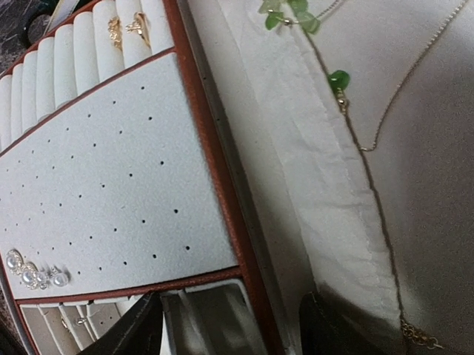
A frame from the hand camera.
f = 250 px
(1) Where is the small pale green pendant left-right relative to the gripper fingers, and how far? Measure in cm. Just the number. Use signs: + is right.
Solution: +3.2
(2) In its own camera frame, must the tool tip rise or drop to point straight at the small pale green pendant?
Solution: up
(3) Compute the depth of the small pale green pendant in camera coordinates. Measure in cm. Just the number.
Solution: 6.7
